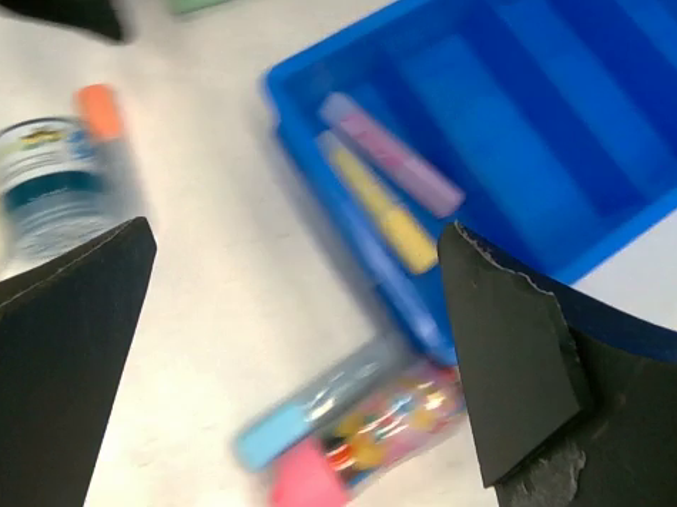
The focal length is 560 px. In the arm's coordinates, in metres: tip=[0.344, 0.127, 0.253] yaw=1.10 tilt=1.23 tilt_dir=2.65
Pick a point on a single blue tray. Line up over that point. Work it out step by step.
Single blue tray: at (603, 9)
Where the gripper would land: (288, 318)
Gap right in the image ~ 0.232 m
Gap up in the image ~ 0.226 m
Image right, in the arm's axes = (cos(yaw), sin(yaw)) = (cos(1.10), sin(1.10)) = (0.454, 0.891)
Image up, in the arm's axes = (-sin(yaw), cos(yaw)) = (-0.891, 0.454)
Move = gap right * image right + gap up * image up = 0.232 * (0.454, 0.891) + 0.226 * (-0.891, 0.454) = (-0.096, 0.309) m
Goal = tip + move = (0.344, 0.127) + (-0.096, 0.309) = (0.248, 0.436) m
Length of the move = sqrt((-0.096)**2 + 0.309**2) = 0.324 m
Lined up before the move (within 0.02 m)? 0.324 >= 0.02, so no
